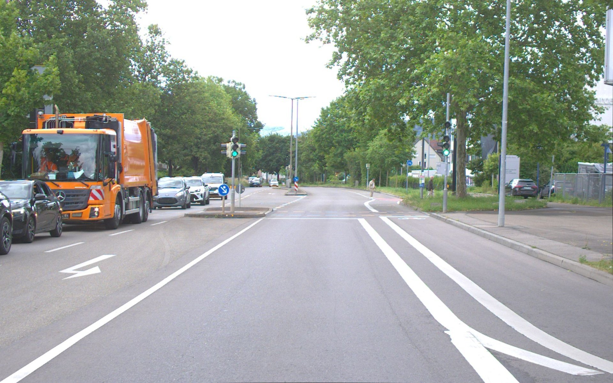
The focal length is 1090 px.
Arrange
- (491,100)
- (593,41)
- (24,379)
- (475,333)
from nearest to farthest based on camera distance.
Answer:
(24,379) → (475,333) → (593,41) → (491,100)

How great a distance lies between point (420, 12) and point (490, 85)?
5.75 meters

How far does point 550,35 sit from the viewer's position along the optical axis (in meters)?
51.3

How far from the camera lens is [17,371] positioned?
819cm

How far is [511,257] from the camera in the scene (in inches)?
789

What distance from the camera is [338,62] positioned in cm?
5242

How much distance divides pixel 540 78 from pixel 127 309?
135 feet

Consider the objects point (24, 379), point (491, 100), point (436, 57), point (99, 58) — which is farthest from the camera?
point (99, 58)

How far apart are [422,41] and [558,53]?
6.41 metres

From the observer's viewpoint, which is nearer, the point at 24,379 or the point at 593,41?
the point at 24,379

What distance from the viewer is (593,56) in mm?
52535

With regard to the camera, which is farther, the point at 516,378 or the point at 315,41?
the point at 315,41

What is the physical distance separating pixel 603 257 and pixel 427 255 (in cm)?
346

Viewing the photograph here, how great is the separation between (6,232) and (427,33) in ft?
106

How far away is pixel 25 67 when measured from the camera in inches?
1498

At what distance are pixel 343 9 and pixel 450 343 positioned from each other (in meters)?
41.7

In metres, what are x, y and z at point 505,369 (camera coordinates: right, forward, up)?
(1.56, 8.48, -1.40)

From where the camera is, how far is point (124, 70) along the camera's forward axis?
2663 inches

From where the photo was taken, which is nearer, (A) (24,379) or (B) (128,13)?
(A) (24,379)

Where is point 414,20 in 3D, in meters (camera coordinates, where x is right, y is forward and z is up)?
(5.16, 51.32, 7.81)

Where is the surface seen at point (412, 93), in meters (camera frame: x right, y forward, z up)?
(4.74, 48.25, 4.15)

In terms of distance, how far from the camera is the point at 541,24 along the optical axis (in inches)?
1860

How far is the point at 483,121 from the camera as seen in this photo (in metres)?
55.1
